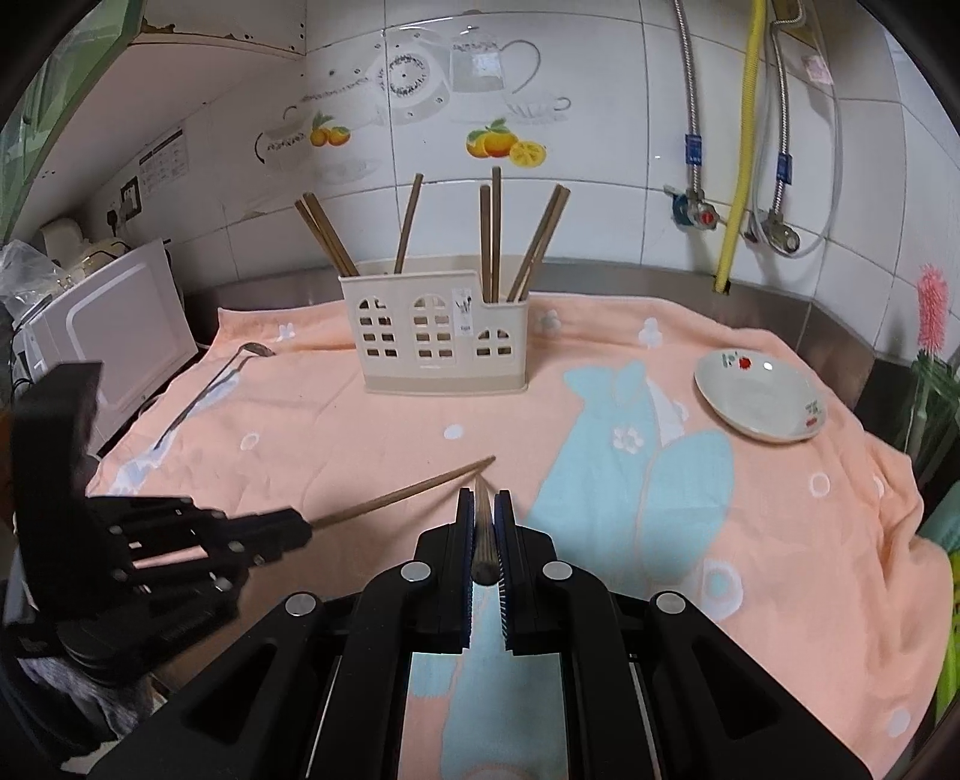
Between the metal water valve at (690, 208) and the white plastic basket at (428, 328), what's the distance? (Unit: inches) about 13.5 inches
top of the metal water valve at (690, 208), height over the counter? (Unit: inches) about 8.8 inches
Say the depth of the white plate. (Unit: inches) about 14.3 inches
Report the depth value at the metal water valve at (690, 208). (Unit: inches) about 13.4 inches
